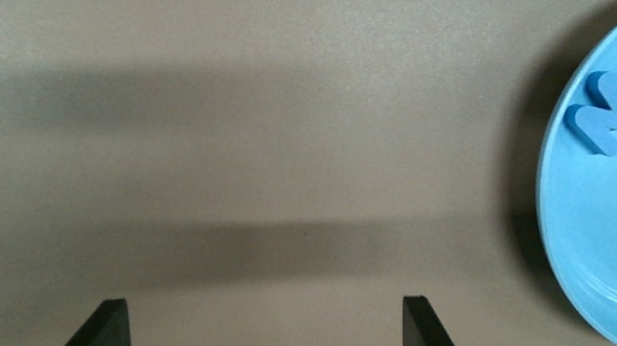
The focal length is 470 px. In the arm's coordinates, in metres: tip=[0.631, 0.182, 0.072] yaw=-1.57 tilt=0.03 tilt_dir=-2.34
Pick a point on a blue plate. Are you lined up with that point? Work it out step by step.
Blue plate: at (609, 171)
Going straight down, the gripper lands at: (271, 230)
Offset right in the image ~ 0.174 m
Offset up in the image ~ 0.029 m
Image right, in the arm's axes = (cos(yaw), sin(yaw)) = (cos(-1.57), sin(-1.57)) = (0.001, -1.000)
Image up, in the arm's axes = (-sin(yaw), cos(yaw)) = (1.000, 0.001)
Move = offset right * image right + offset up * image up = 0.174 * (0.001, -1.000) + 0.029 * (1.000, 0.001) = (0.029, -0.174) m
Goal = tip + move = (0.631, 0.182) + (0.029, -0.174) = (0.660, 0.008) m
Distance to move = sqrt(0.029**2 + (-0.174)**2) = 0.176 m
Lined up (within 0.02 m)? 0.176 >= 0.02, so no
